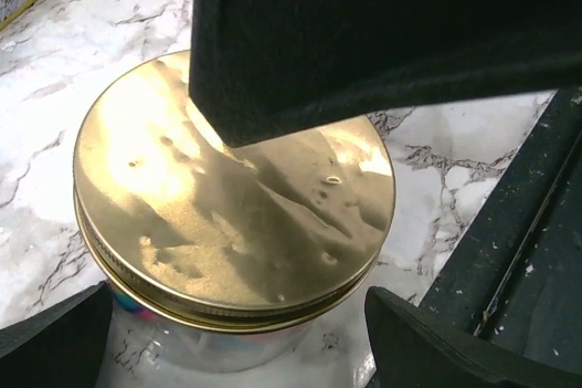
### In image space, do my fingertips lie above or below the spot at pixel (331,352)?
above

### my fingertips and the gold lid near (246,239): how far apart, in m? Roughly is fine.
approx. 0.05 m

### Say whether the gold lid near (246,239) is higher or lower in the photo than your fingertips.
higher

